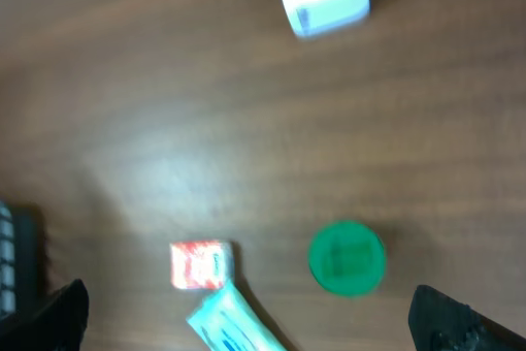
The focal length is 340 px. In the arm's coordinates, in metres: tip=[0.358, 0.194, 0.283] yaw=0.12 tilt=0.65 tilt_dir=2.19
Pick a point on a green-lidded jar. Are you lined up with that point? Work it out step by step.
Green-lidded jar: pixel (347, 251)
Where the gripper would land if it went straight down: (332, 247)
Error right in the image ≈ 0.013 m
Error up in the image ≈ -0.003 m
Image right, in the arm's axes = (cos(yaw), sin(yaw)) = (cos(0.12), sin(0.12)) = (0.993, 0.120)
Image up, in the arm's axes = (-sin(yaw), cos(yaw)) = (-0.120, 0.993)
Move = error right × image right + error up × image up = 0.013 × (0.993, 0.120) + (-0.003) × (-0.120, 0.993) = (0.013, -0.001) m
Target = tip + move = (0.358, 0.194) + (0.013, -0.001) = (0.371, 0.193) m
Length of the move = √(0.013² + (-0.001)²) = 0.013 m
Lined up (within 0.02 m)? 0.013 < 0.02, so yes
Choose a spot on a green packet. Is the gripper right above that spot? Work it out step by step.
Green packet: pixel (225, 322)
Where the gripper would land if it went straight down: (332, 247)
Error right in the image ≈ -0.126 m
Error up in the image ≈ -0.092 m
Image right, in the arm's axes = (cos(yaw), sin(yaw)) = (cos(0.12), sin(0.12)) = (0.993, 0.120)
Image up, in the arm's axes = (-sin(yaw), cos(yaw)) = (-0.120, 0.993)
Move = error right × image right + error up × image up = -0.126 × (0.993, 0.120) + (-0.092) × (-0.120, 0.993) = (-0.114, -0.106) m
Target = tip + move = (0.358, 0.194) + (-0.114, -0.106) = (0.244, 0.088) m
Length of the move = √((-0.114)² + (-0.106)²) = 0.156 m
Lined up (within 0.02 m)? 0.156 ≥ 0.02, so no
